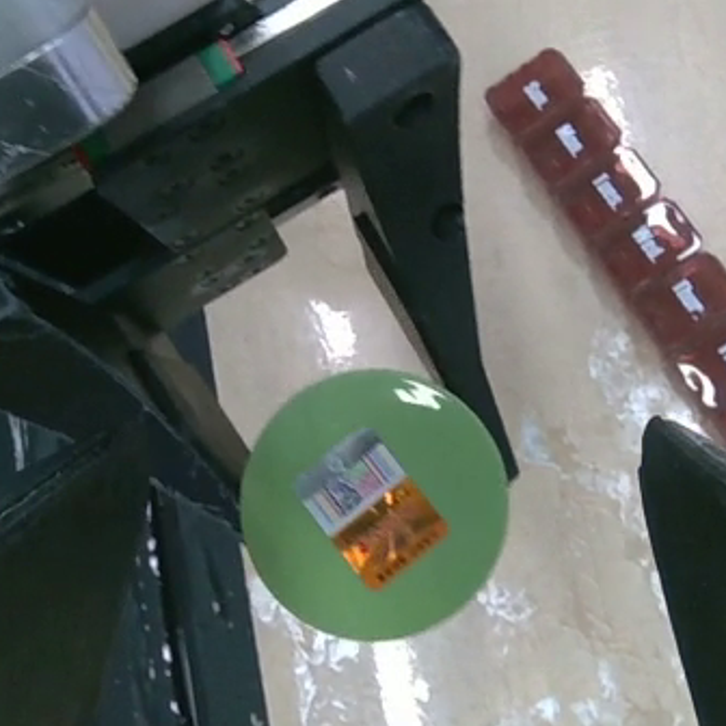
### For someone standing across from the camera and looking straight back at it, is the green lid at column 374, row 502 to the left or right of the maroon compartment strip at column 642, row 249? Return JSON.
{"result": "right"}

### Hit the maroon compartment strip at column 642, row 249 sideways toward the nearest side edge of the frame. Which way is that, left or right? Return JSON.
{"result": "right"}

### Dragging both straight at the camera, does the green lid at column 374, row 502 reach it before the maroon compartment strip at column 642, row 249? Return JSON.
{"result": "yes"}

